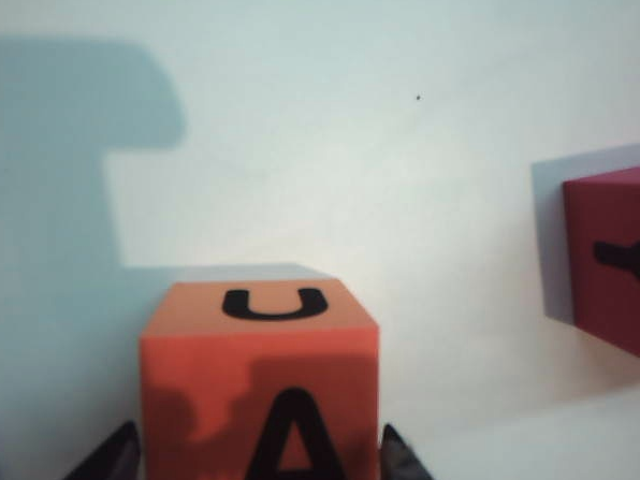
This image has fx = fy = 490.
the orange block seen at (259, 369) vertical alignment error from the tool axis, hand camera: 1 millimetre up
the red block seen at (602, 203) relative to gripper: 96 millimetres to the right, 20 millimetres up and 69 millimetres forward
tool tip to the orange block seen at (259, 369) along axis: 19 millimetres
